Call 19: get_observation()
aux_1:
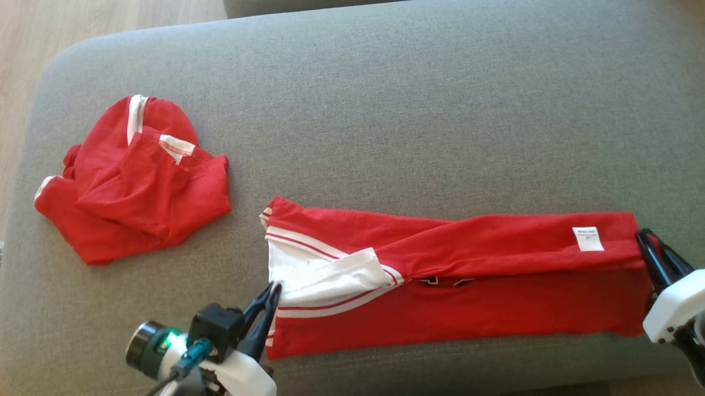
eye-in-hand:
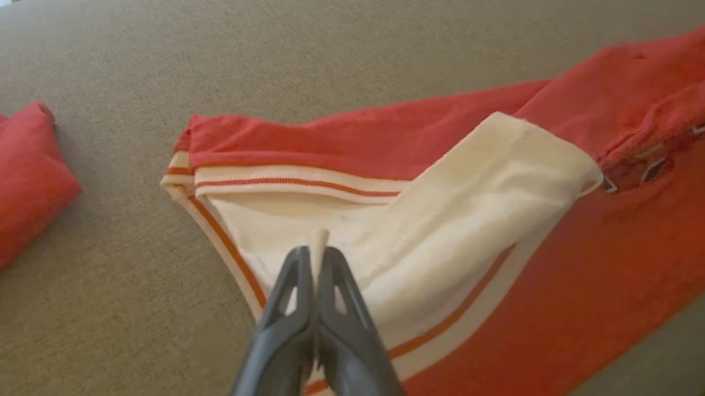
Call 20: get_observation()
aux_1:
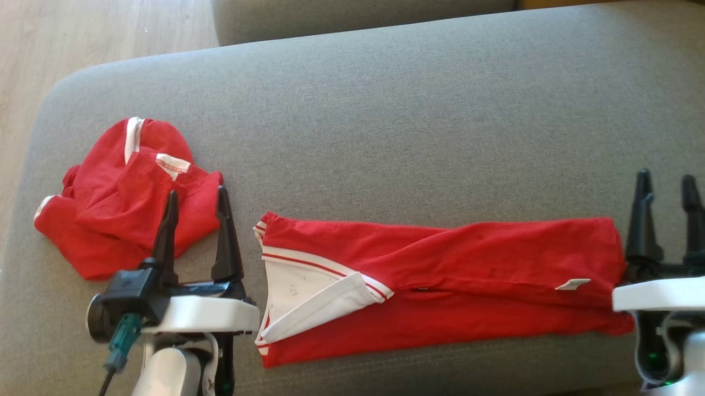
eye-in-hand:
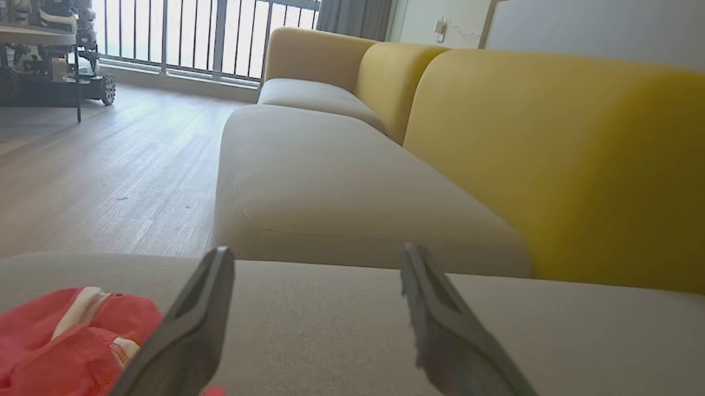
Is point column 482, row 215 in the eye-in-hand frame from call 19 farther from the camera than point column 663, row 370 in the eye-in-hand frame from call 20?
no

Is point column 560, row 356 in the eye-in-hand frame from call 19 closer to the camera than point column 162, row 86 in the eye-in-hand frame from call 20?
yes

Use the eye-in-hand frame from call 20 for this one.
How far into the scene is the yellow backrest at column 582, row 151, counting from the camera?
0.794 metres

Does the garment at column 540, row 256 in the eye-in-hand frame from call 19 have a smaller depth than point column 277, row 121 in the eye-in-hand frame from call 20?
yes

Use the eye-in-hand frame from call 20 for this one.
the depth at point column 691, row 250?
0.779 metres

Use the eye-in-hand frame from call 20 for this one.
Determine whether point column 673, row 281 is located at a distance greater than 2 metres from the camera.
no

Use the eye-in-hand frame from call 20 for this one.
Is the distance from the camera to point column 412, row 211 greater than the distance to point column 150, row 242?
no

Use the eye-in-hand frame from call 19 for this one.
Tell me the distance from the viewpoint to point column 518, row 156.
0.168 metres

